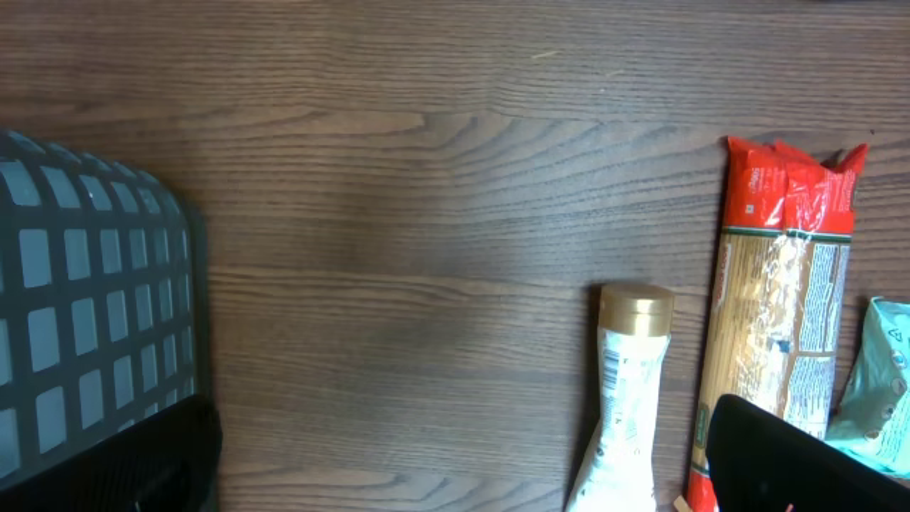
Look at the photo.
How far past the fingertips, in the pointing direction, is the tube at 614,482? roughly 14.9 centimeters
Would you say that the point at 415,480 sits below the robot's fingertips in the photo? yes
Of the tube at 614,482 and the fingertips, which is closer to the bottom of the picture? the tube at 614,482
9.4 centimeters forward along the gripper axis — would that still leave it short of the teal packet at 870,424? yes
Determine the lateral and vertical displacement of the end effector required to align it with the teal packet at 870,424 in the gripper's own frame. 29.2 centimeters to the right, 17.6 centimeters down
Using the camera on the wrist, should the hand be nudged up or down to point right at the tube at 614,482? down
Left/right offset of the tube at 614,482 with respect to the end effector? 11.1 centimeters to the right
